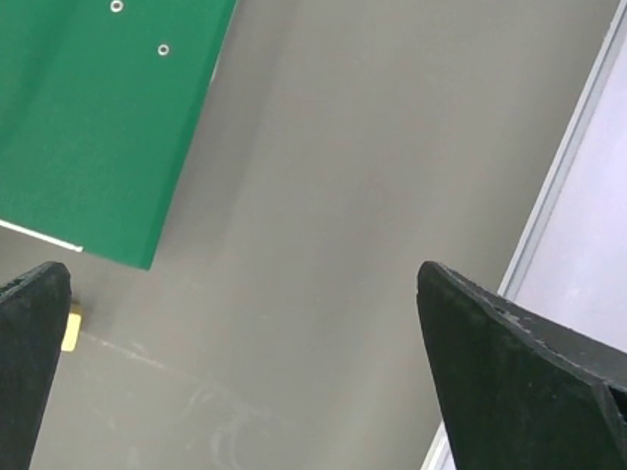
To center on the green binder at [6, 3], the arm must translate left.
